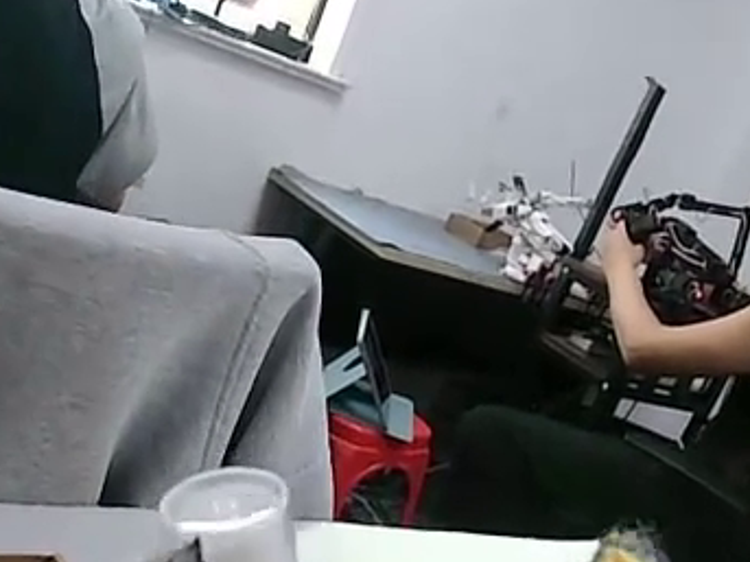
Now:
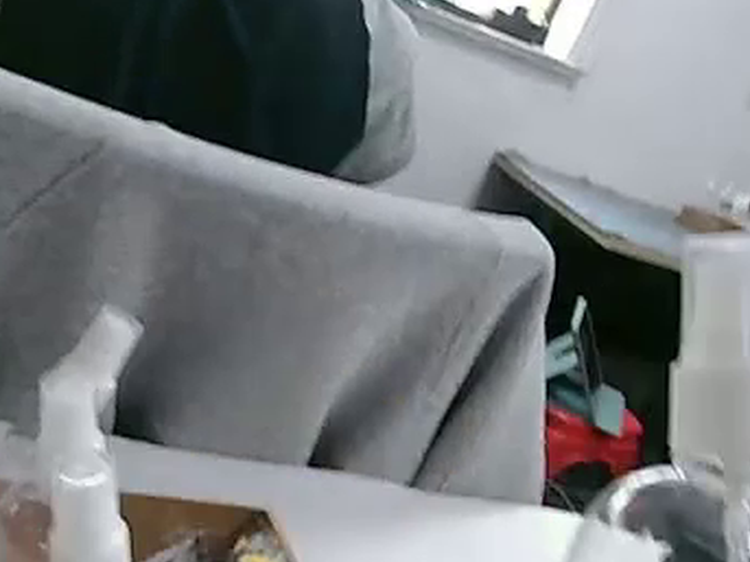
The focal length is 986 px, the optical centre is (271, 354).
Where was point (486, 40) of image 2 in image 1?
[251, 56]
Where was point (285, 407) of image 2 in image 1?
[69, 444]
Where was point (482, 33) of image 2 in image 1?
[246, 49]
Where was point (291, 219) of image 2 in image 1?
[59, 254]
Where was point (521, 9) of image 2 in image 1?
[282, 25]
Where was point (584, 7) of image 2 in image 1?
[341, 22]
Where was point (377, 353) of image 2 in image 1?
[158, 381]
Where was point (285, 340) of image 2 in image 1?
[63, 376]
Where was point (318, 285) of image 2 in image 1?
[92, 318]
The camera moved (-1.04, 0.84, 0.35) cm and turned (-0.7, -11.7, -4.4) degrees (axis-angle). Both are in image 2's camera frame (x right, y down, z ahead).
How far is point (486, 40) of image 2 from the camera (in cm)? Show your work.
Same point in image 1: (251, 56)
Lens distortion: small
Corrected for the turn = (251, 56) rotated by (0.7, 11.7, 4.4) degrees = (479, 44)
Disparity in x = 479 - 486 = -7 px, too small to triangulate
Depth ≈ 245.5 cm
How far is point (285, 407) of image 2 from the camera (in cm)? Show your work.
Same point in image 1: (69, 444)
Lens distortion: small
Corrected for the turn = (69, 444) rotated by (0.7, 11.7, 4.4) degrees = (267, 422)
Disparity in x = 267 - 285 = -18 px
Pixels from centre = 267 - 271 = -4 px
Depth = (focal length × move right - pixels from centre × move ahead) / disparity = (986 × (-1.04) - (-4) × 0.35) / (-18) = (-1025.44 - (-1.4)) / (-18) = -1024.04 / (-18) = 56.9 cm
